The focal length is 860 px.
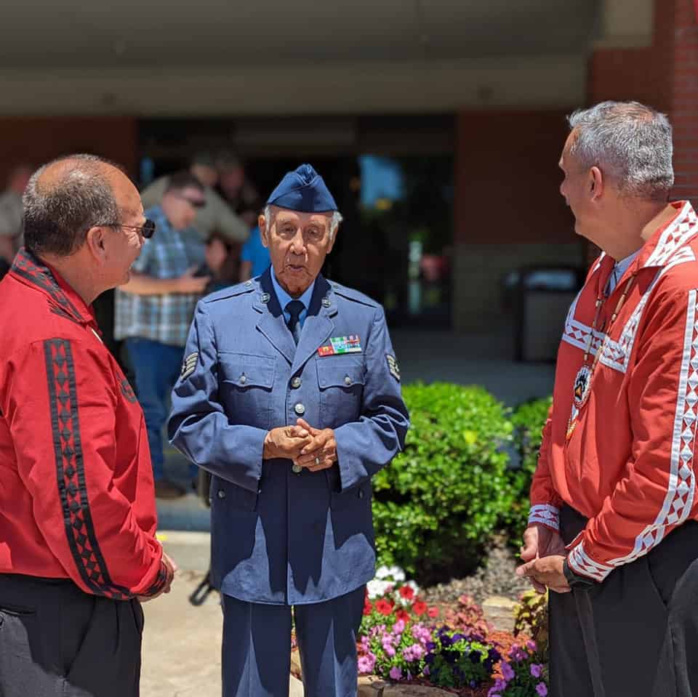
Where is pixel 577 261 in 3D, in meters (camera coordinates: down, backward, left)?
(-1.42, -13.88, -3.71)

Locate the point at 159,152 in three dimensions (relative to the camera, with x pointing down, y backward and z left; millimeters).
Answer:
(-3444, -15008, 3323)

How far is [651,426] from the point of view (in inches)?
73.2

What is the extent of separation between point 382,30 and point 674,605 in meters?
9.70

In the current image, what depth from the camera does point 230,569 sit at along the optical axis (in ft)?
7.98

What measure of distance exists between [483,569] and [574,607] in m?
2.15

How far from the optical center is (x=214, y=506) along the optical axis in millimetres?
2533

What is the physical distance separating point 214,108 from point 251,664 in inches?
488

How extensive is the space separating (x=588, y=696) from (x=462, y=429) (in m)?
2.03

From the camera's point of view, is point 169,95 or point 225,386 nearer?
point 225,386

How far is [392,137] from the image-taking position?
14375 millimetres

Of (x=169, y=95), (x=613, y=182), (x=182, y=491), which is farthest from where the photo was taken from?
(x=169, y=95)

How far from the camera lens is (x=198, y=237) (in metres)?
5.31

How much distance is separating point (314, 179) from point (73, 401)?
101 cm

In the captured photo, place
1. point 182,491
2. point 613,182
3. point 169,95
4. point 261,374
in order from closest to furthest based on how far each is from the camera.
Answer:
1. point 613,182
2. point 261,374
3. point 182,491
4. point 169,95

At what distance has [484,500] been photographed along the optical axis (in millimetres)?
4141

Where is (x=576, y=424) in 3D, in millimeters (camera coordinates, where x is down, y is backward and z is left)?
(186, -2105, -559)

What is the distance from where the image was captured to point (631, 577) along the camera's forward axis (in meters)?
2.01

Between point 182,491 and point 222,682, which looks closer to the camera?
point 222,682

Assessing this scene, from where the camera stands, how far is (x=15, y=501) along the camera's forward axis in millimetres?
1837

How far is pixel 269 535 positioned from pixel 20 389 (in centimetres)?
90

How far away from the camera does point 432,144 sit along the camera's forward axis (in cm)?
1434

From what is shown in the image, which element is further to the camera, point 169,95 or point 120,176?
point 169,95
